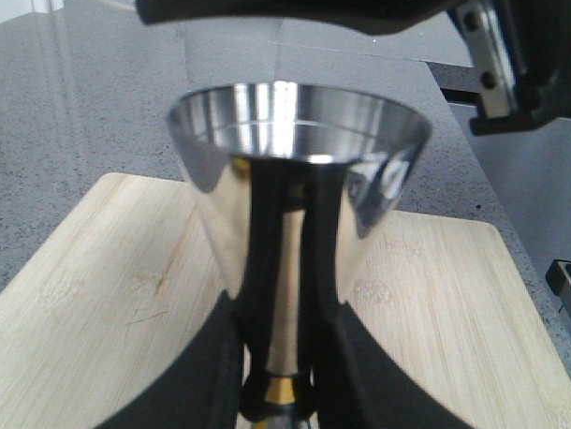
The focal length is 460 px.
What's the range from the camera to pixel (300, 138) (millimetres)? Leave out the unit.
131
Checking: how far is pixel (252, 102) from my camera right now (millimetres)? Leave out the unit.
125
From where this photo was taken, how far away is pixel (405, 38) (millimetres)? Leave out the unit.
822
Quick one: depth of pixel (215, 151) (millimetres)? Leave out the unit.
71
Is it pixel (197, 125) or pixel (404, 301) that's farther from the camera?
pixel (404, 301)
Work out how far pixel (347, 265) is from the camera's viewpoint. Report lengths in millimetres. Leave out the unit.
86
